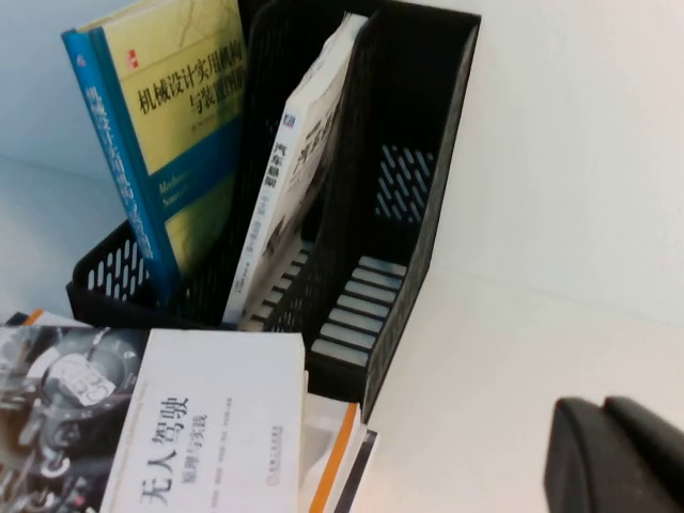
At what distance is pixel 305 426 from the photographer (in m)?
0.44

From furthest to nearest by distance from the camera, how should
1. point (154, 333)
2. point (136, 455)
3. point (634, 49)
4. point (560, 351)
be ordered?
point (560, 351) > point (634, 49) > point (154, 333) > point (136, 455)

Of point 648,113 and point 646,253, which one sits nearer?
point 648,113

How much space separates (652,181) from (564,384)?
0.20m

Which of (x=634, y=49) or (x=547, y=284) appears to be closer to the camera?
(x=634, y=49)

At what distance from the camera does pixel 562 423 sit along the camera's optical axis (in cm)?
11.0

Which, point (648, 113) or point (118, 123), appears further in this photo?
point (648, 113)

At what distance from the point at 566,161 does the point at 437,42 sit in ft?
0.55

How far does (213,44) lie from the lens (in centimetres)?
54.7

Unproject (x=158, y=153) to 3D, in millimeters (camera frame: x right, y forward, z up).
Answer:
(-145, 521, 94)

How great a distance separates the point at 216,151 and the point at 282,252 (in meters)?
0.11

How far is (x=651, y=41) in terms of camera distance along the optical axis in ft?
1.72

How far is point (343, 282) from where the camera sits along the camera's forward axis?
0.66m

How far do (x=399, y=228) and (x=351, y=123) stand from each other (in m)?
0.18

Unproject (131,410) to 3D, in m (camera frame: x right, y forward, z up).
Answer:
(-0.128, 0.401, -0.086)

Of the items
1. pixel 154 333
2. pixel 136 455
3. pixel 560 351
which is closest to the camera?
pixel 136 455

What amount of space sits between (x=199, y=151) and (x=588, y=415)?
0.51m

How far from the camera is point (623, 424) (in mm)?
102

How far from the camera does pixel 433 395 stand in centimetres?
57.3

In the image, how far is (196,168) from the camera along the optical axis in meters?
0.57

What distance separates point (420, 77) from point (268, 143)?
0.15 m

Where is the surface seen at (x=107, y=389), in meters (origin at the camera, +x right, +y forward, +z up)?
(-0.146, 0.411, -0.075)

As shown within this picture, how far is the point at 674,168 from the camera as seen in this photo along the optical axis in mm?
579
